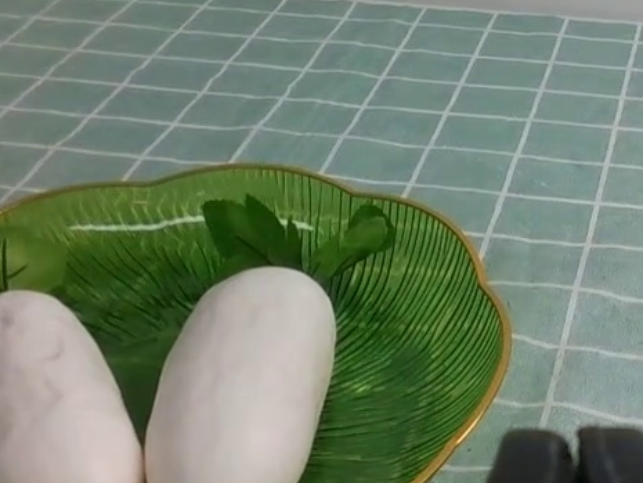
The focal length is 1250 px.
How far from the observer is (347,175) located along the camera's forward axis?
65.4 cm

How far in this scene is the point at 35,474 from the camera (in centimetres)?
42.3

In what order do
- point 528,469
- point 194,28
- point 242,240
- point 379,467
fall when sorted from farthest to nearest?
point 194,28 > point 242,240 > point 379,467 > point 528,469

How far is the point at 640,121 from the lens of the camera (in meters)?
0.682

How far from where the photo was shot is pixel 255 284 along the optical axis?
484 millimetres

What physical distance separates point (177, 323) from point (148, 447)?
4.71 inches

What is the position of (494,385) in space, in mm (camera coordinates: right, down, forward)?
(61, 51, 442)

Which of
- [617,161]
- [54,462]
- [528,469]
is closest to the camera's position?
[528,469]

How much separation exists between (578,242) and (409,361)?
0.394ft

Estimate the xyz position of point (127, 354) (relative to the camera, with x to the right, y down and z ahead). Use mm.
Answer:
(-78, 46, 539)

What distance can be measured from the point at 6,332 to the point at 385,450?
5.52 inches

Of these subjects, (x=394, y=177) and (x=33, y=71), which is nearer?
(x=394, y=177)

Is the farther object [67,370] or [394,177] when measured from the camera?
[394,177]

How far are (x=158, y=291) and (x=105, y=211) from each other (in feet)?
0.136

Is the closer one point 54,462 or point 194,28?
point 54,462

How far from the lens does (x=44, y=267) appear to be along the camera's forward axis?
1.798 feet

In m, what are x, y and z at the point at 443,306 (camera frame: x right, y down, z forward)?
(0.050, 0.027, 0.521)

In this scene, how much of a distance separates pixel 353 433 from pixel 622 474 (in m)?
0.386

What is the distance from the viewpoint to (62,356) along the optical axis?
45.8 cm

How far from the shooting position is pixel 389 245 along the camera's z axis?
0.548 metres

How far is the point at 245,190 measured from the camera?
569 mm

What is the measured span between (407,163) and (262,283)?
0.648 ft

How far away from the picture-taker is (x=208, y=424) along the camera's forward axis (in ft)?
1.409
